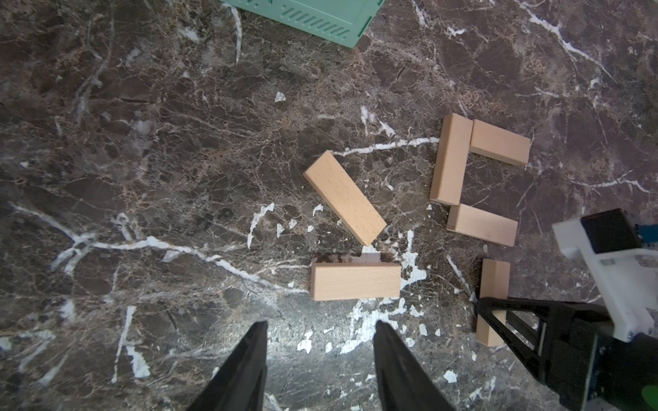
(1) How far should the fingers shift up or down, in the wrist frame, to be in line with the green file organiser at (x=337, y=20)? I need it in cm. A rough figure will do. Use signs: + is down.
Solution: -13
(2) According to the camera on the gripper, do we move up or down to point at the plank at (x=325, y=174)?
Solution: up
(3) How far should the end effector advance along its axis to be level with the green file organiser? I need it in cm. A rough figure will do.
Solution: 18
(4) What's the range from the camera to the plank at (x=325, y=174)? I need it in cm. A rough figure will do.
Solution: 21
(5) Left or right: which way must the jaws travel to line up with the green file organiser?
Solution: right
